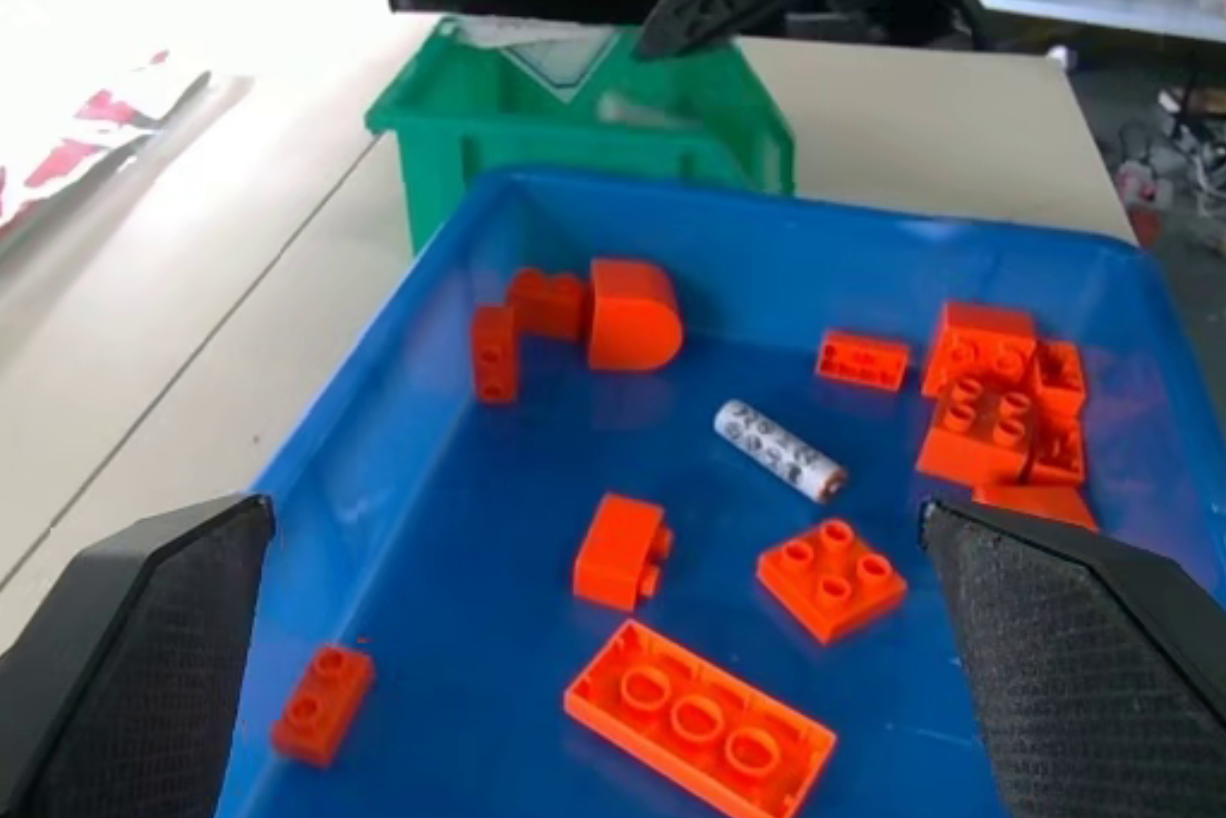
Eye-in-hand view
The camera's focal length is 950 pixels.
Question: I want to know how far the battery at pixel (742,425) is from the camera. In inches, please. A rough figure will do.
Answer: 12 in

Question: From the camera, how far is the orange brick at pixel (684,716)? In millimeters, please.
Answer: 232 mm

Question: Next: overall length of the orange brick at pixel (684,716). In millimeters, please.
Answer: 58 mm

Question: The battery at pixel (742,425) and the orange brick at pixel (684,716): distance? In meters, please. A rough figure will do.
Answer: 0.11 m

